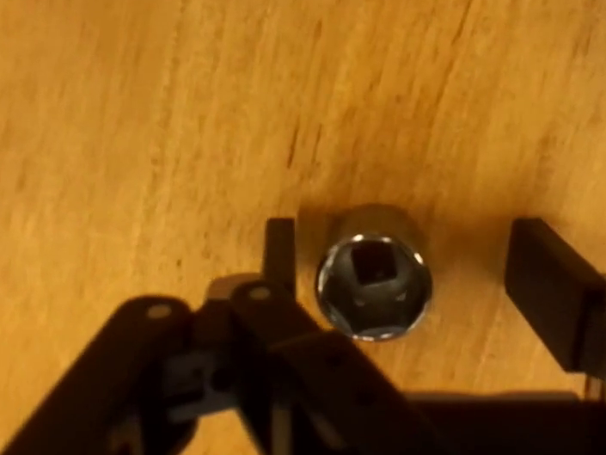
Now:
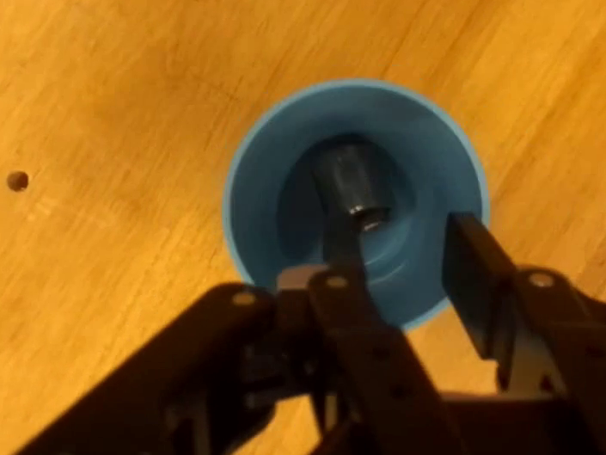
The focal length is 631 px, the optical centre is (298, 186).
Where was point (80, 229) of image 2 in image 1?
out of view
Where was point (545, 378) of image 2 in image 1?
on the gripper
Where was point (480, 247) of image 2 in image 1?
on the gripper
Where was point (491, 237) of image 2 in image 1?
on the gripper
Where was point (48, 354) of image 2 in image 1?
[77, 196]
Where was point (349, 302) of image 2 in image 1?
on the gripper
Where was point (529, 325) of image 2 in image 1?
on the gripper
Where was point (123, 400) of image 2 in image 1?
on the gripper
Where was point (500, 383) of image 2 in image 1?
on the gripper
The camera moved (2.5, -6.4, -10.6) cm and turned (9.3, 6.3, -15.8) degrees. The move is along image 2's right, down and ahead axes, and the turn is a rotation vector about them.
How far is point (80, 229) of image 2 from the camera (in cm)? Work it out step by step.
In image 1: out of view, so can't triangulate
Depth by eye ≈ 28.1 cm
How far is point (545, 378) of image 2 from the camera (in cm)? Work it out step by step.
In image 1: it moves with the camera, so can't triangulate
Depth by eye ≈ 10.3 cm
